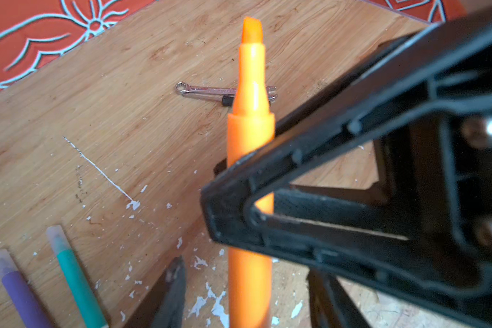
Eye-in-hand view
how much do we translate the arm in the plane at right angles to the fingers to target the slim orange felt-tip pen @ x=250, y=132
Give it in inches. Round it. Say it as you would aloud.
zero inches to the right and two inches up
